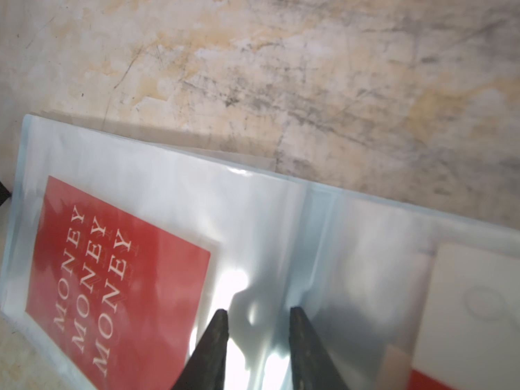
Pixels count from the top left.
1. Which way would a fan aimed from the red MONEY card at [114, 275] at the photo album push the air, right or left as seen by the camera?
right
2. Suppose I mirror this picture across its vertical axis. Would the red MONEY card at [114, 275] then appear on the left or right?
right
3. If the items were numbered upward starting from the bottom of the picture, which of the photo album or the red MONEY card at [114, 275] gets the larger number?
the photo album
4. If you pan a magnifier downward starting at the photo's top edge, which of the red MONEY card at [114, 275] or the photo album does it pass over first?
the photo album
